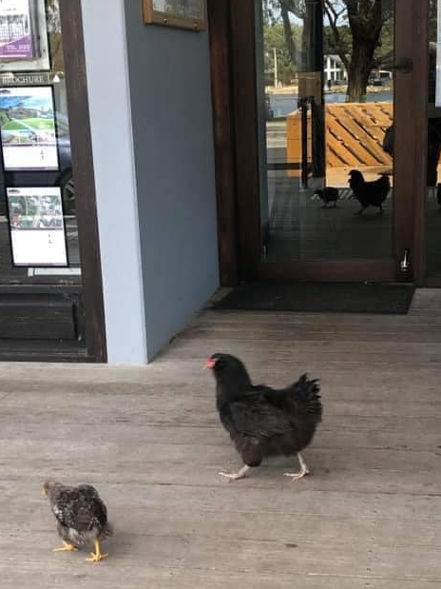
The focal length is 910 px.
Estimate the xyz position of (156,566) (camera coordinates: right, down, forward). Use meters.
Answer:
(-0.20, 0.84, 2.81)

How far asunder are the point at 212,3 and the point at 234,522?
3.96 m

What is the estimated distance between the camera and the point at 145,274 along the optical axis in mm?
4755

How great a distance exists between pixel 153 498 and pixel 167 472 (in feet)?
0.71

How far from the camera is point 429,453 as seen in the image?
349 centimetres

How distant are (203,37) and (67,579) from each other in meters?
4.04

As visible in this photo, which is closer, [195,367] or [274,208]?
[195,367]

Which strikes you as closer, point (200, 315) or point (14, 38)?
point (14, 38)

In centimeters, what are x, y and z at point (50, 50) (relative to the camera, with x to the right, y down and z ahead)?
(-84, -121, 462)

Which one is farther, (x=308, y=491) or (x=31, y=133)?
(x=31, y=133)

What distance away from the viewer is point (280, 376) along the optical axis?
442 centimetres

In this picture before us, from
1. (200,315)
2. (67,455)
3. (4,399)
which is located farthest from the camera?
(200,315)

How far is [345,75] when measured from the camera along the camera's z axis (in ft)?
19.9

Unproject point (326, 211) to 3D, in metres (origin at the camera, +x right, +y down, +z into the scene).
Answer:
(0.74, -0.58, 6.33)

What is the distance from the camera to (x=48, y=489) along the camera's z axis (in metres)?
3.00

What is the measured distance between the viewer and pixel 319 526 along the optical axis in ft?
9.82

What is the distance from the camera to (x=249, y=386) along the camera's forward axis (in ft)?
11.3

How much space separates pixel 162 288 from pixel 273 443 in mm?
1928

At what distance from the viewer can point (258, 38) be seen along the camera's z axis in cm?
619

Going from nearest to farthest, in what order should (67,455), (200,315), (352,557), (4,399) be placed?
(352,557) → (67,455) → (4,399) → (200,315)

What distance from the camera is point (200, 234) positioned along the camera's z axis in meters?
5.81

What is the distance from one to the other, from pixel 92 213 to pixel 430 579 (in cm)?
271

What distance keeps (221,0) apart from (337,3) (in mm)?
763
